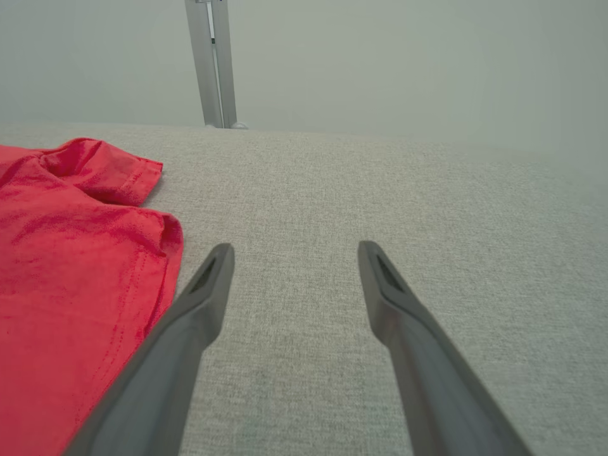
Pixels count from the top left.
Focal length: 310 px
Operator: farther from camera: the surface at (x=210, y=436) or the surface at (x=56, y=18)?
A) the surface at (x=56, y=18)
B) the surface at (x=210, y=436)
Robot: A
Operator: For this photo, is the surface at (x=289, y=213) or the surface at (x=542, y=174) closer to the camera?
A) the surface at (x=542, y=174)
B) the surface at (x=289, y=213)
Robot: B
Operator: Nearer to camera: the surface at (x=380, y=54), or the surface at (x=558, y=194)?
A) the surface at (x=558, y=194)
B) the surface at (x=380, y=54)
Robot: A
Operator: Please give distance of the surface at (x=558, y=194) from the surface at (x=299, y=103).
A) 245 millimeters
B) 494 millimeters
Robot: B
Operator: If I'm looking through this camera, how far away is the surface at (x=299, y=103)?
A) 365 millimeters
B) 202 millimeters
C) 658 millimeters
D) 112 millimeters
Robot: C
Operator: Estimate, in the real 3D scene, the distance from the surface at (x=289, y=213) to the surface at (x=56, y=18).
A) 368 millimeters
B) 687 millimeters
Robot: B
